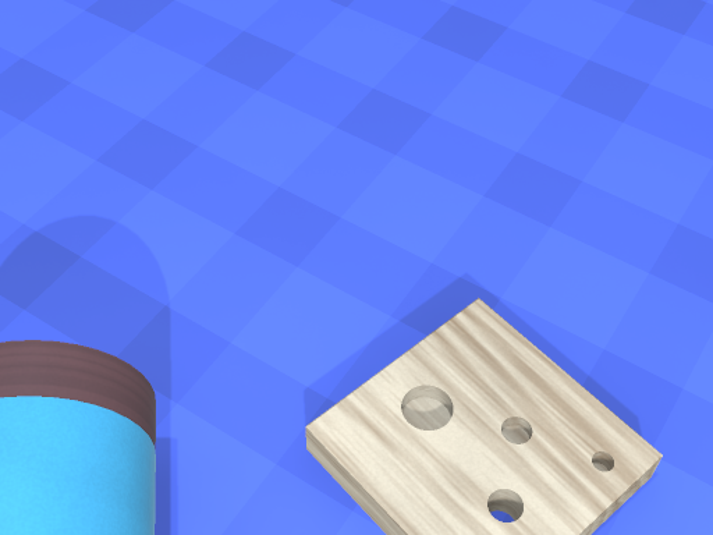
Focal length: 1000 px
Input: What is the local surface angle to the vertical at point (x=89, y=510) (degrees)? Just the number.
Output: 49
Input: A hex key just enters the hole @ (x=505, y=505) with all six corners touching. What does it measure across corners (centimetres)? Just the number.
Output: 1
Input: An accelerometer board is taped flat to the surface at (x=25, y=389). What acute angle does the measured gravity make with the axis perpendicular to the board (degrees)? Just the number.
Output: 7
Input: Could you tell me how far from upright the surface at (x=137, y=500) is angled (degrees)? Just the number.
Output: 21
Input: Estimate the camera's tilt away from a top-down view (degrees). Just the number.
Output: 38
